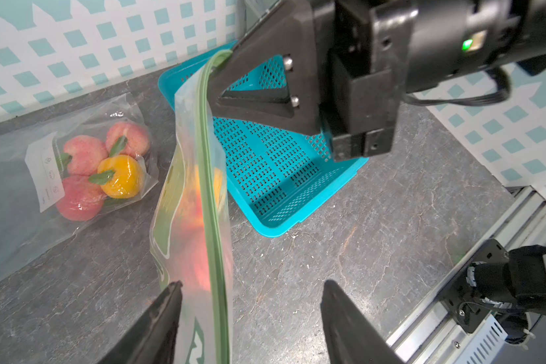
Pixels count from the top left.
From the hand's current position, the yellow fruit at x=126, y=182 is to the left.
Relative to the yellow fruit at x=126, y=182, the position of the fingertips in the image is lower.
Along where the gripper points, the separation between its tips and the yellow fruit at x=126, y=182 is 26.0 centimetres.
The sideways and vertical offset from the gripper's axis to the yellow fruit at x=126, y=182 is 20.8 centimetres left and 9.6 centimetres down.
